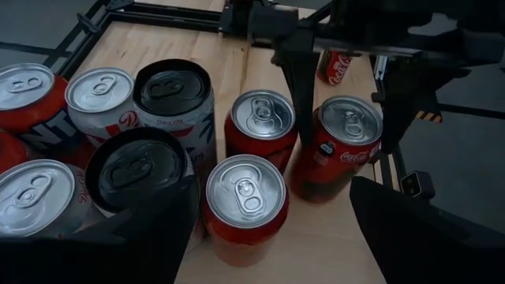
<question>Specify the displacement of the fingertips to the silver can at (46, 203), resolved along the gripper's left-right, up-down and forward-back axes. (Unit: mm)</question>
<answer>Left by 137 mm, down by 31 mm, forward by 35 mm.</answer>
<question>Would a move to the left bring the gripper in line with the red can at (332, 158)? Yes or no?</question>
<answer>No.</answer>
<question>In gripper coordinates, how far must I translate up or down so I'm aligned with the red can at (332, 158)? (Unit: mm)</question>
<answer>Down by 31 mm.</answer>
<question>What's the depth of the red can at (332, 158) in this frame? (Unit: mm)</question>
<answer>About 218 mm.</answer>
